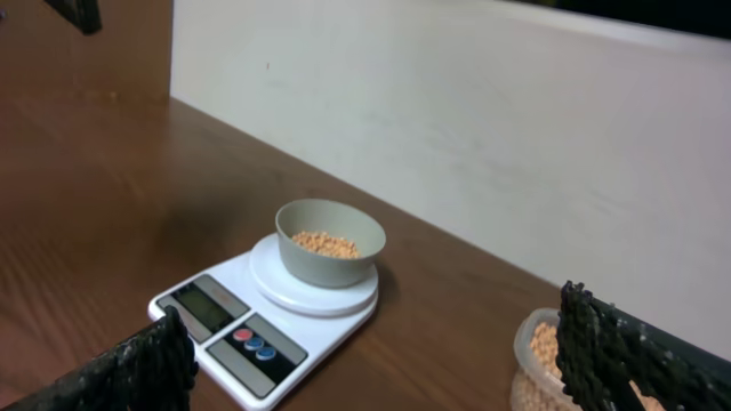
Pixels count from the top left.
Of the spot at [436, 33] and the spot at [286, 113], the more remote from the camera is the spot at [286, 113].
Along the camera's viewing axis, the spot at [95, 30] is 295 mm out.
The distance from the camera to the spot at [576, 148] is 541 mm.
The depth of the spot at [150, 167] is 605 mm.
The Euclidean distance from the spot at [286, 113] to the spot at [346, 29] measures 223 mm.
Looking through the camera, the spot at [73, 71] is about 818 mm away.
The spot at [346, 29] has a depth from the camera of 692 mm.
The spot at [150, 167] lies at a distance from the spot at [95, 30] of about 347 mm.
